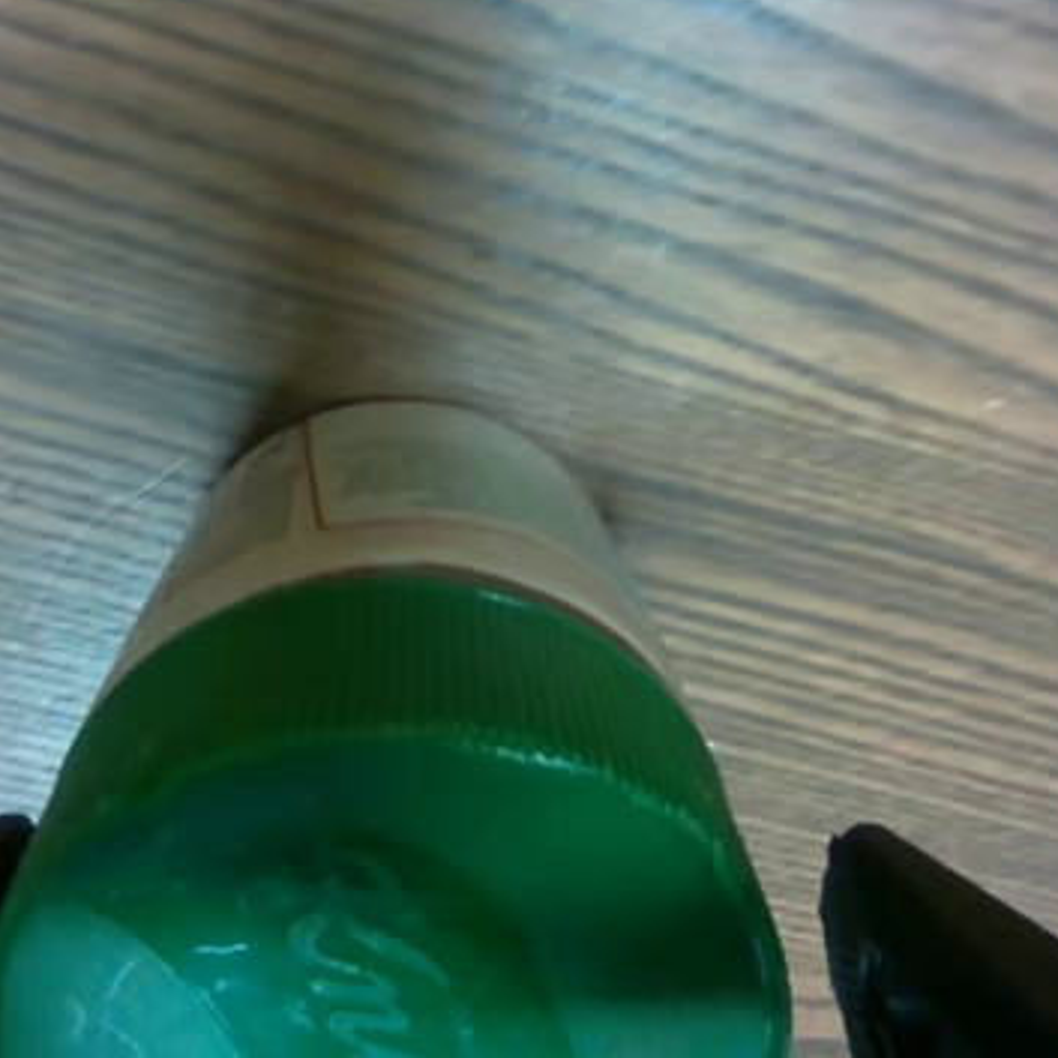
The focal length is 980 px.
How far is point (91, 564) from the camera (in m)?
0.152
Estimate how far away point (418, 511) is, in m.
0.103
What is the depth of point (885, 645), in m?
0.165
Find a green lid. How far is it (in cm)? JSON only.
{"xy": [391, 852], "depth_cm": 6.9}
